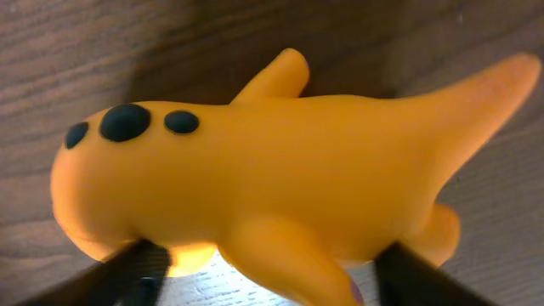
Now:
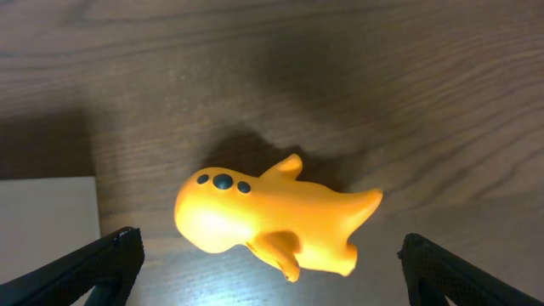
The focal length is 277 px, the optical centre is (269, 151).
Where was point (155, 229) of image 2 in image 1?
[37, 207]
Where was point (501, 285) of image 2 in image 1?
on the gripper
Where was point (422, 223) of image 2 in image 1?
[517, 157]
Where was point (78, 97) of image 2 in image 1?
out of view
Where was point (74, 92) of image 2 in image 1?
out of view
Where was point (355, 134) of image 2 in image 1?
out of view
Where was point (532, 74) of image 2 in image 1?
out of view
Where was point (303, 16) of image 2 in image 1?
out of view
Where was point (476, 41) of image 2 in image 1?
out of view
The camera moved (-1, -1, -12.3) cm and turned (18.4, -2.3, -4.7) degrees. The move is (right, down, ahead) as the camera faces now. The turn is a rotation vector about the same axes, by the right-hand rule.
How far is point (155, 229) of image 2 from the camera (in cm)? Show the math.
Match in image 1: (37, 207)
Lens distortion: small
Corrected for the turn = (37, 207) rotated by (-18.4, 2.3, 4.7) degrees = (23, 284)
Parallax in x = 23 - 155 = -132 px
Pixels from centre = 23 - 269 = -246 px
Depth = (focal length * move right - pixels from centre * move ahead) / parallax = (277 * (-1) - (-246) * (-12.3)) / (-132) = (-277 - 3025.8) / (-132) = -3302.8 / (-132) = 25.0 cm
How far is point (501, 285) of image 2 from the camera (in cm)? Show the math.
Match in image 1: it moves with the camera, so can't triangulate
Depth ~ 6.1 cm
